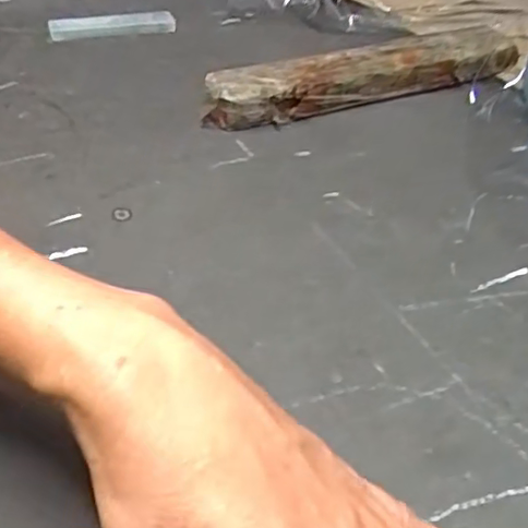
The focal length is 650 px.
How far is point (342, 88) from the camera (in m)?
0.48
